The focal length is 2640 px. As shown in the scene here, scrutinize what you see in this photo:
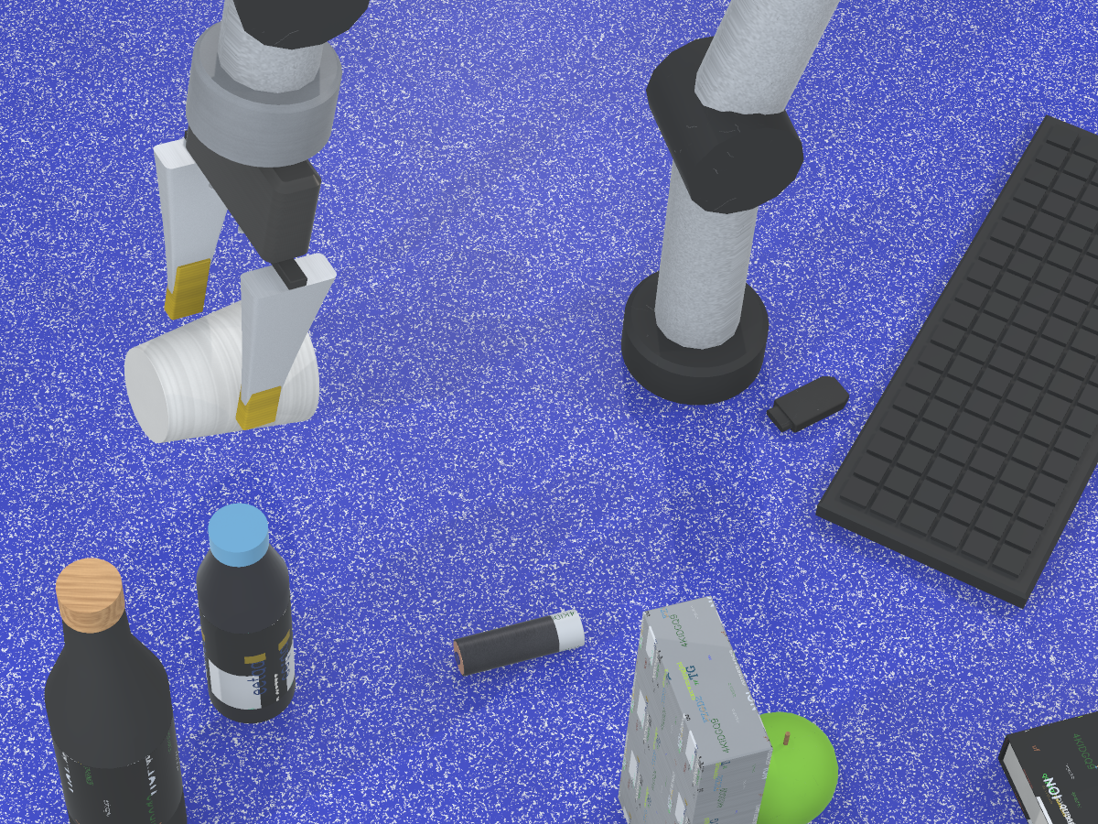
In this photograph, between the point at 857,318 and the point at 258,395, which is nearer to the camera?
the point at 258,395

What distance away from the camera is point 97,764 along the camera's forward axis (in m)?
1.276

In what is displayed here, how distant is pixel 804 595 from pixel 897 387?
0.504ft

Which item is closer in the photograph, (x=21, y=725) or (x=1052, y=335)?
(x=21, y=725)

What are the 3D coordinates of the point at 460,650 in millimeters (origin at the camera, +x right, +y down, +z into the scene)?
(-48, 130, 1438)

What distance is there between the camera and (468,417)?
5.119 ft

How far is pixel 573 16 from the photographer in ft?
5.795

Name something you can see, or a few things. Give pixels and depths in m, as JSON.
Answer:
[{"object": "cup", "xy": [207, 380], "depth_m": 1.438}, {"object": "bottle", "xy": [110, 709], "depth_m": 1.249}]

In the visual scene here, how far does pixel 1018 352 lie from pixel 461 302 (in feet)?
1.113

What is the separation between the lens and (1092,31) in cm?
178.0

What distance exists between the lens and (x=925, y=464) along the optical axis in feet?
5.030

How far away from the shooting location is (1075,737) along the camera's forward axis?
4.646ft

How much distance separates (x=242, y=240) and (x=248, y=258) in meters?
0.015

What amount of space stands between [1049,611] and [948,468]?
4.03 inches

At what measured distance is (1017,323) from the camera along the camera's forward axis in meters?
1.601

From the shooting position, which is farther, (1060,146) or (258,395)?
(1060,146)

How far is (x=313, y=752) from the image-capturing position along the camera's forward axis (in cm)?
142.0

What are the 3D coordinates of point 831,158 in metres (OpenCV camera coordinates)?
(0.182, -0.163, 1.699)
